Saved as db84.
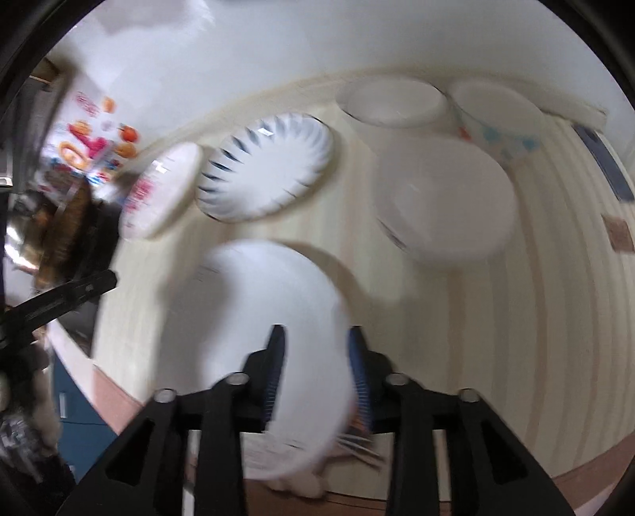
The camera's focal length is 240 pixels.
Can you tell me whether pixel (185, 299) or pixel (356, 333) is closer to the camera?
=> Pixel (356, 333).
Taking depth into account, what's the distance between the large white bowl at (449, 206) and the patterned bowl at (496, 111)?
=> 0.141 m.
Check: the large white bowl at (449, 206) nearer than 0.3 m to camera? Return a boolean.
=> True
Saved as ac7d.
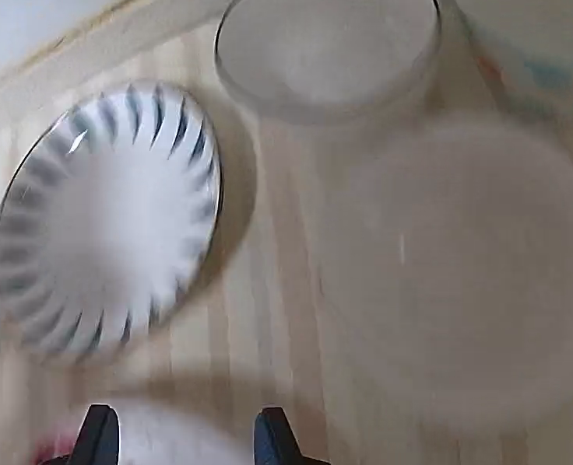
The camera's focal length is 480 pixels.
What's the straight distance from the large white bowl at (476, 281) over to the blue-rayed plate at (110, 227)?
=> 0.213 m.
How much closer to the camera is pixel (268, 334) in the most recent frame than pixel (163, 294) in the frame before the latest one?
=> 0.044 m.
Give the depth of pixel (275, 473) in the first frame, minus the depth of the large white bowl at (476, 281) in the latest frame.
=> -0.057 m.
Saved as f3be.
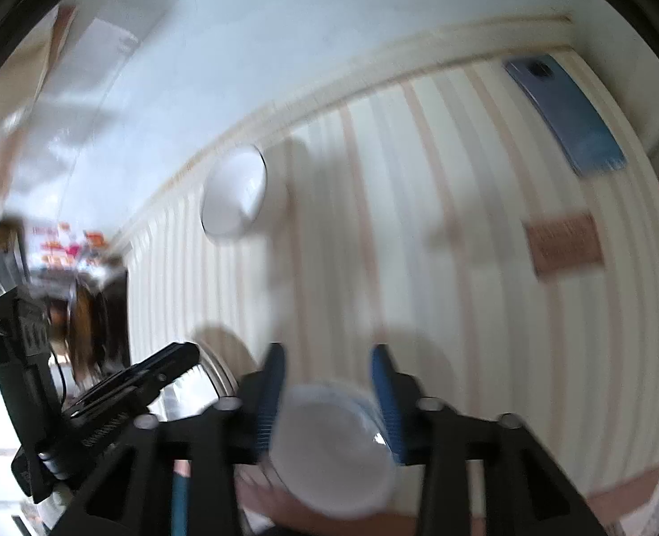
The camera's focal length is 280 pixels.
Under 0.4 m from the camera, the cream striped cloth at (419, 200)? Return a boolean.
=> True
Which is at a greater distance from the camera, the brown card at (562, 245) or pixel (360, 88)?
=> Pixel (360, 88).
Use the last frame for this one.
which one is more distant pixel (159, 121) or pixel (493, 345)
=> Pixel (159, 121).
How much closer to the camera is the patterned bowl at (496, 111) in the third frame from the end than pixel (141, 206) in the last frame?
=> 0.297 m.
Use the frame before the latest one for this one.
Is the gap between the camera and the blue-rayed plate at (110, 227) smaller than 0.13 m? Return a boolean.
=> False
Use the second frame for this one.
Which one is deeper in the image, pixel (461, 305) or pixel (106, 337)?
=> Pixel (106, 337).
